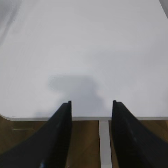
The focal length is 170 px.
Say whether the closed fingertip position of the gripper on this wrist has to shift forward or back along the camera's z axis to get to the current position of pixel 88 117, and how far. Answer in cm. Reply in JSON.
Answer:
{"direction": "forward", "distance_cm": 21.2}

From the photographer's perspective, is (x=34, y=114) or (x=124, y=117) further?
(x=34, y=114)

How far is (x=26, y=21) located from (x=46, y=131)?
0.463 meters

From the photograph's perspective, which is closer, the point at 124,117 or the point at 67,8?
the point at 124,117

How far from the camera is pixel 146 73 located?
39.9cm

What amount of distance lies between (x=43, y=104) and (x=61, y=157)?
0.264m

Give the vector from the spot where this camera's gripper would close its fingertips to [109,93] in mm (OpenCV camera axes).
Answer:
(49, -1, 242)

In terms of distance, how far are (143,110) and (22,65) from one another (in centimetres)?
28.2

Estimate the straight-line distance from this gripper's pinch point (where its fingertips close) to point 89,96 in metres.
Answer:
0.236

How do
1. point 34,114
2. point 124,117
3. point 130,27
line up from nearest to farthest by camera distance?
1. point 124,117
2. point 34,114
3. point 130,27

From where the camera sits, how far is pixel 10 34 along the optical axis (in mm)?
447

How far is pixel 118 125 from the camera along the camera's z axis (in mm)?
102

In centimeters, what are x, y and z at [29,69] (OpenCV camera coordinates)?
(-12.1, -3.3, 39.0)

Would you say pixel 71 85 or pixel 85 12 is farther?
pixel 85 12

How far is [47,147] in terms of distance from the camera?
7.0cm

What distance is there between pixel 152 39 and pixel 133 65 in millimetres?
118

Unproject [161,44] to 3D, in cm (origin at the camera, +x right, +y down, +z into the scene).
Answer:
(21.1, -10.9, 45.9)

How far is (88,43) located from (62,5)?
182 millimetres

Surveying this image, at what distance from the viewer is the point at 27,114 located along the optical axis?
13.06 inches

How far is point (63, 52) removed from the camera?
423 mm

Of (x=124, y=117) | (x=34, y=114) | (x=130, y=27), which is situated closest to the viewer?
(x=124, y=117)

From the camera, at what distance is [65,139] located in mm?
99

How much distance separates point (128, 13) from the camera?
0.531 meters

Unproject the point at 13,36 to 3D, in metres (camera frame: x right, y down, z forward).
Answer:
(-0.178, -0.119, 0.443)

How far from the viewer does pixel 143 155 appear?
0.204 ft

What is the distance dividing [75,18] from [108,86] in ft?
0.813

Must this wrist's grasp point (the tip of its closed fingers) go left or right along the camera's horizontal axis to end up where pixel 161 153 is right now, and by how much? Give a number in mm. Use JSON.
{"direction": "right", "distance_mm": 23}
